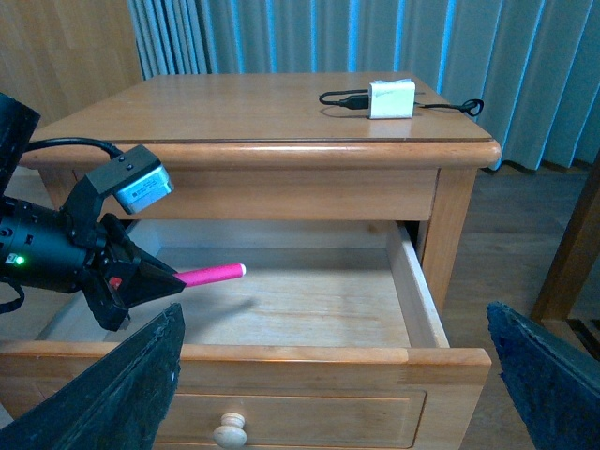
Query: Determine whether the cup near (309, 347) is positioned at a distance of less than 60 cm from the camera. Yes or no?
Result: not in frame
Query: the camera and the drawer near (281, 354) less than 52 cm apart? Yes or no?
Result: yes
